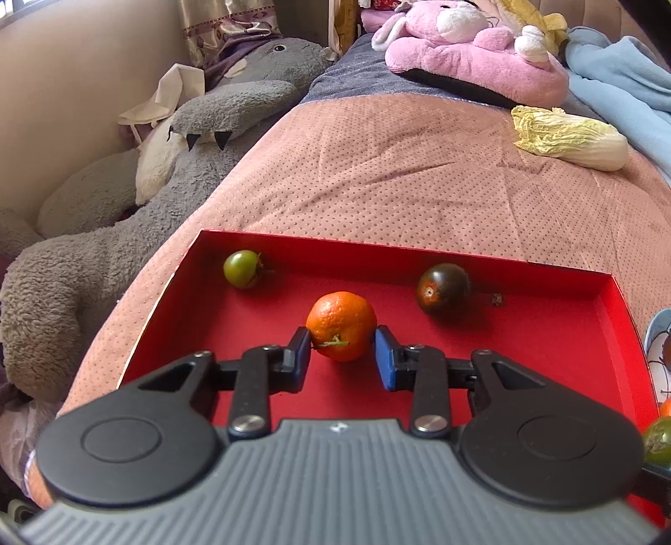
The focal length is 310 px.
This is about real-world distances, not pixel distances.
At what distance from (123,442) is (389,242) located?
22.3 cm

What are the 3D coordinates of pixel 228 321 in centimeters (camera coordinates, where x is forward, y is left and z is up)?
(19.5, 7.5, -4.2)

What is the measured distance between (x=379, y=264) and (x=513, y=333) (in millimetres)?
109

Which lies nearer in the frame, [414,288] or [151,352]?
[151,352]

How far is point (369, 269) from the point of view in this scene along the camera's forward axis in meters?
0.213

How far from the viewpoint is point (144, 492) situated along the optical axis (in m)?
0.035

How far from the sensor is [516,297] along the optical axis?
0.211 meters

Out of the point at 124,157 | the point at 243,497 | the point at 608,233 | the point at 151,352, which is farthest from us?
the point at 124,157

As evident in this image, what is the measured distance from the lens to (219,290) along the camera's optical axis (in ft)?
0.692

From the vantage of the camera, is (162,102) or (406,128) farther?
(162,102)

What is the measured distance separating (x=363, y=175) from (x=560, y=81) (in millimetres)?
442

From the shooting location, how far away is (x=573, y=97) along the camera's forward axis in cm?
63.1

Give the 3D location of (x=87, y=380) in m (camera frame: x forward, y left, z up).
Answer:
(0.162, 0.190, -0.091)

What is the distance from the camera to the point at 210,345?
183 millimetres

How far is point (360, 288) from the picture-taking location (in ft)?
0.708

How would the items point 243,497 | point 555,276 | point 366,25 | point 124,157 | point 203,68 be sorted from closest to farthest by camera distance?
point 243,497, point 555,276, point 124,157, point 366,25, point 203,68

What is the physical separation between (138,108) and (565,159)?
1.261m

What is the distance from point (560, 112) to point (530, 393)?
50.7 centimetres

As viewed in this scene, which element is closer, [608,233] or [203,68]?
[608,233]

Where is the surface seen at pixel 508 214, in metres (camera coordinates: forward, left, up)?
(0.276, -0.166, 0.044)

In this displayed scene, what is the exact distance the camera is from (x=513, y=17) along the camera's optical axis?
2.358 ft

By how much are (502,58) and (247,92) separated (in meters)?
0.601

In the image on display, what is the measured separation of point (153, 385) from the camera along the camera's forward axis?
73 millimetres
